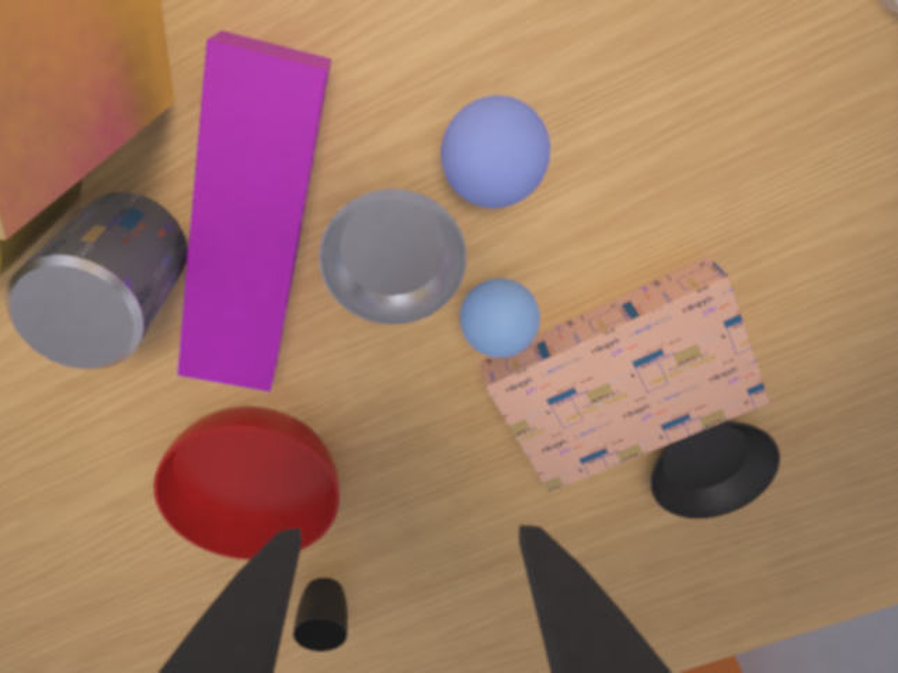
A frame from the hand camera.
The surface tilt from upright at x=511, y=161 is 80°.
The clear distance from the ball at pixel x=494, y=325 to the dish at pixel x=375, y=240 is 0.8 cm.
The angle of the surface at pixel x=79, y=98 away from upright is 0°.
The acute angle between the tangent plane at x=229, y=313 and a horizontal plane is 0°.
